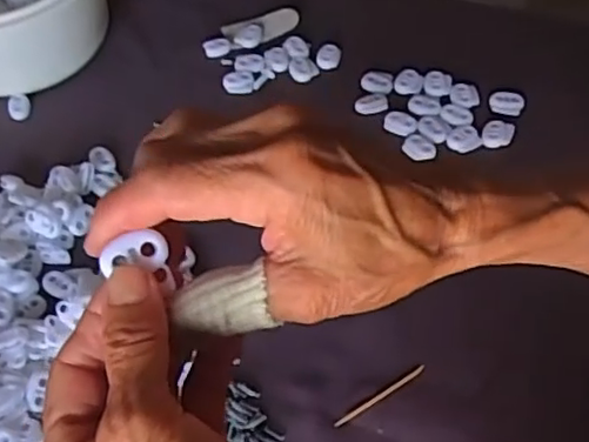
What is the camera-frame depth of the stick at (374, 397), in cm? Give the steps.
Edge pixels: (333, 427), (424, 366)
Physical size across the line of sight: about 6.0 cm
Apparent size = sqrt((424 - 333)^2 + (427 - 366)^2) = 110 px
Focal length: about 720 px
Depth = focal length * physical size / apparent size = 720 * 6.0 / 110 = 39.3 cm
